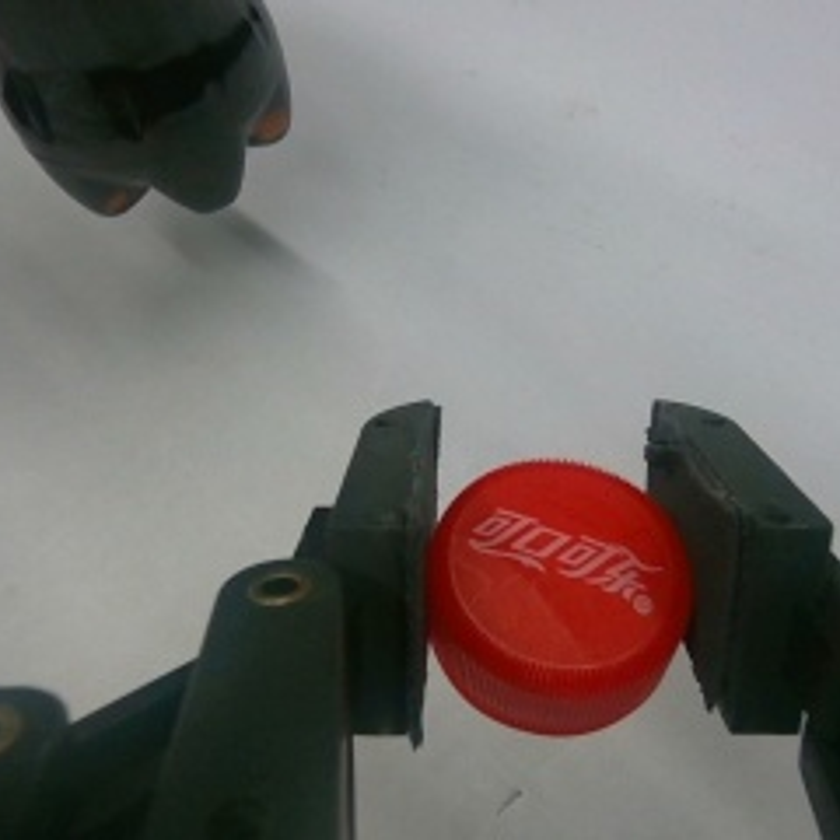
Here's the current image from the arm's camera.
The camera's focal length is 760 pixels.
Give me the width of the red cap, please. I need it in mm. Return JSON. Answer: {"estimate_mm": 28}
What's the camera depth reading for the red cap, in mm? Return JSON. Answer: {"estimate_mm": 80}
